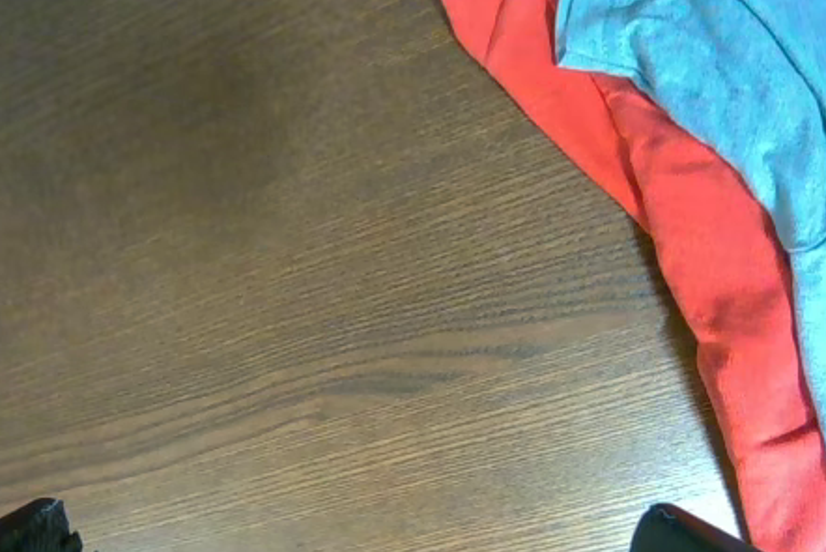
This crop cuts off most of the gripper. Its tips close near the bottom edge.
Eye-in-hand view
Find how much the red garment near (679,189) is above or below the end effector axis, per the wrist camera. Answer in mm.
Up 19mm.
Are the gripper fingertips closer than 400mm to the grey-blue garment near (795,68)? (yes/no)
Yes.
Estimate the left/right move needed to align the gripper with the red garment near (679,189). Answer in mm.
Right 121mm.
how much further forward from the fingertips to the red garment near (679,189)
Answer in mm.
Around 151mm.
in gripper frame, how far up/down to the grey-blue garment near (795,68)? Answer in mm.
Up 61mm.
